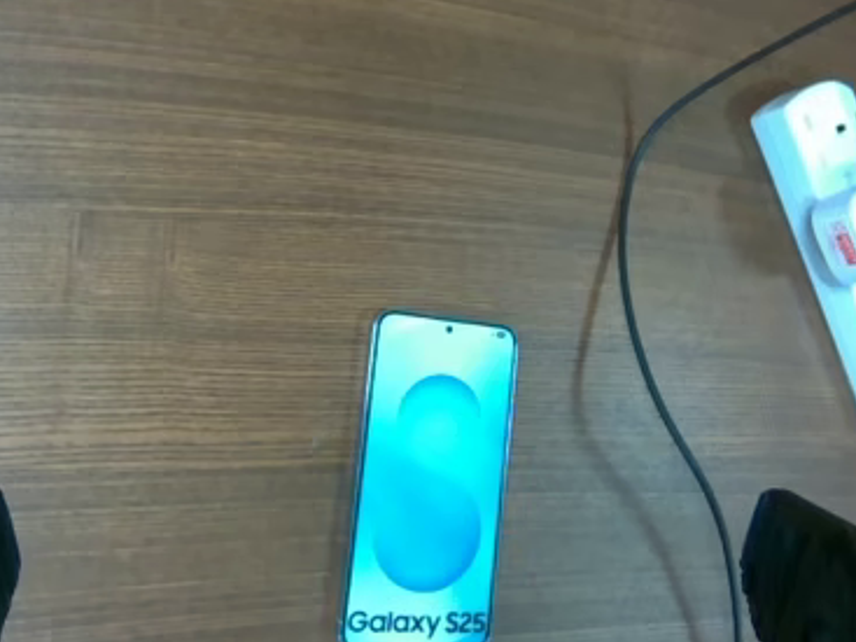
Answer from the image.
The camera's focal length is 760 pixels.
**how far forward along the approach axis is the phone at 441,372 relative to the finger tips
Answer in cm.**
Around 21.5cm

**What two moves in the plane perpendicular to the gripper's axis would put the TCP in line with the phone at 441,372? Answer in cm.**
Right by 2.4cm, down by 12.3cm

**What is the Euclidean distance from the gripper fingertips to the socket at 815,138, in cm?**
Around 40.7cm

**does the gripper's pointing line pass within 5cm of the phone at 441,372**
No

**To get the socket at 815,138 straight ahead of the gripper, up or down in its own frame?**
Down

